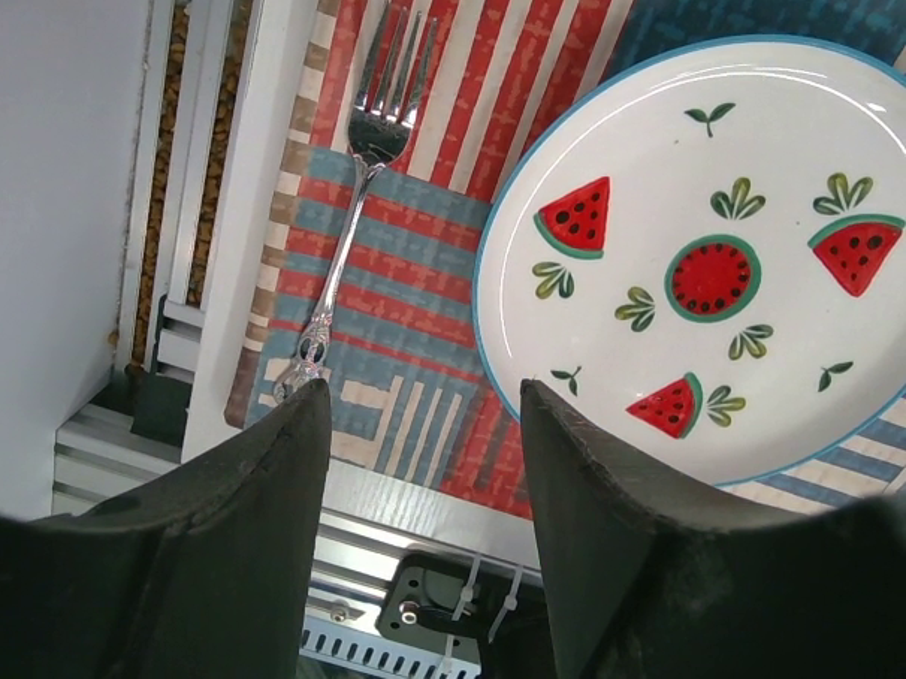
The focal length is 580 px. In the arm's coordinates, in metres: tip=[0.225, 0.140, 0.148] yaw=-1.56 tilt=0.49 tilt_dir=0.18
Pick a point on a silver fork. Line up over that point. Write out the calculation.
Silver fork: at (383, 124)
Going straight down, the gripper lands at: (452, 253)
Error right in the image ≈ -0.028 m
Error up in the image ≈ 0.057 m
Image right, in the arm's axes = (cos(yaw), sin(yaw)) = (cos(-1.56), sin(-1.56)) = (0.011, -1.000)
Image up, in the arm's axes = (-sin(yaw), cos(yaw)) = (1.000, 0.011)
Move = error right * image right + error up * image up = -0.028 * (0.011, -1.000) + 0.057 * (1.000, 0.011) = (0.057, 0.029) m
Goal = tip + move = (0.225, 0.140) + (0.057, 0.029) = (0.282, 0.169) m
Length of the move = sqrt(0.057^2 + 0.029^2) = 0.064 m
Lined up before moving (within 0.02 m)? 0.064 >= 0.02, so no
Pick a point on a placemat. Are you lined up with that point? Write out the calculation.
Placemat: at (532, 32)
Going straight down, the gripper lands at: (452, 253)
Error right in the image ≈ 0.032 m
Error up in the image ≈ 0.093 m
Image right, in the arm's axes = (cos(yaw), sin(yaw)) = (cos(-1.56), sin(-1.56)) = (0.011, -1.000)
Image up, in the arm's axes = (-sin(yaw), cos(yaw)) = (1.000, 0.011)
Move = error right * image right + error up * image up = 0.032 * (0.011, -1.000) + 0.093 * (1.000, 0.011) = (0.093, -0.031) m
Goal = tip + move = (0.225, 0.140) + (0.093, -0.031) = (0.318, 0.109) m
Length of the move = sqrt(0.093^2 + (-0.031)^2) = 0.098 m
Lined up (within 0.02 m)? 0.098 >= 0.02, so no
